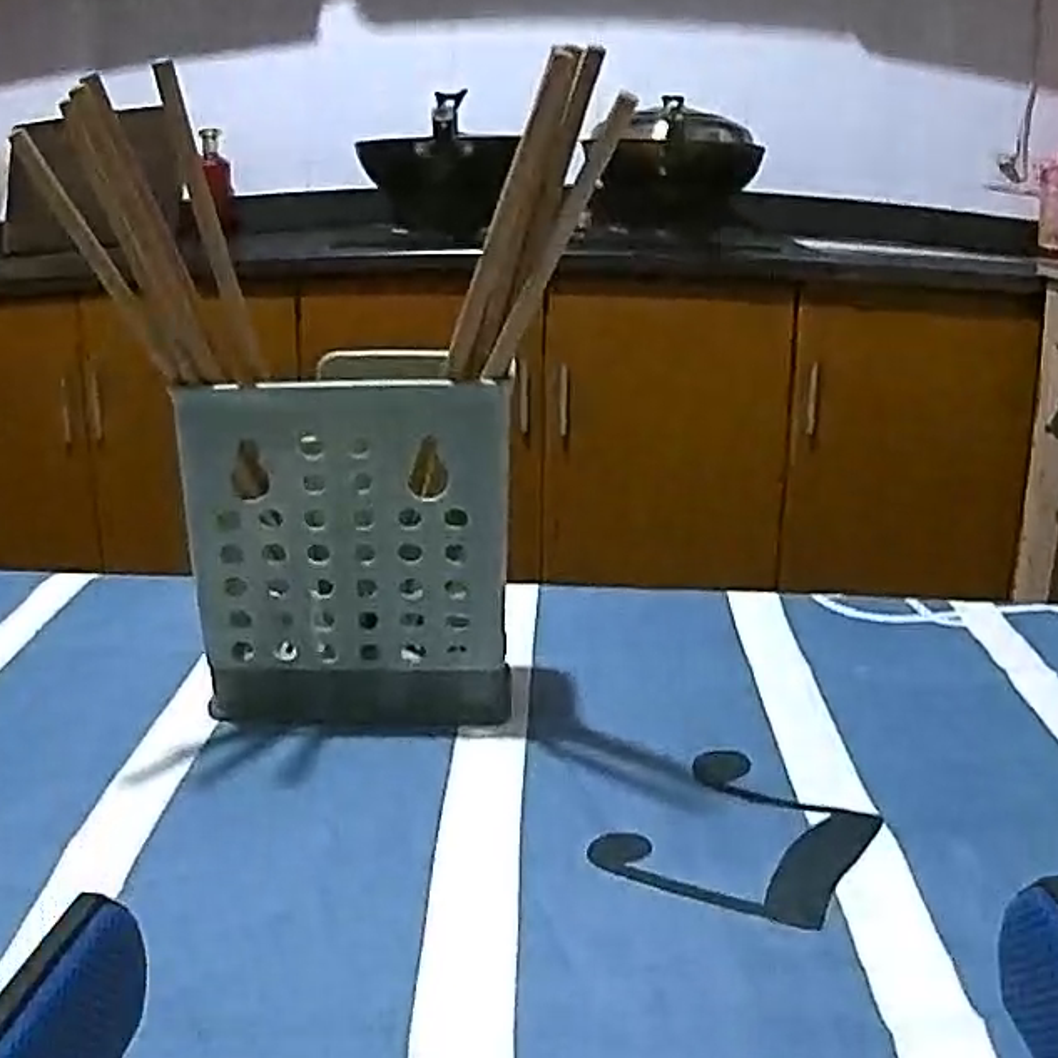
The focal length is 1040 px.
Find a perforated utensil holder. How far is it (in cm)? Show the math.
Position in the image: (348, 544)
Opposite edges: (190, 541), (508, 539)
Size in the image = sqrt((508 - 190)^2 + (541 - 539)^2) = 318 px
True size ≈ 12.9 cm
Distance from the camera = focal length * true size / size in the image = 1040 * 12.9 / 318 = 42.2 cm
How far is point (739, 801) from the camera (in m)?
0.380
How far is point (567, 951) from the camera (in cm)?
29.8
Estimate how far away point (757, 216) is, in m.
1.986
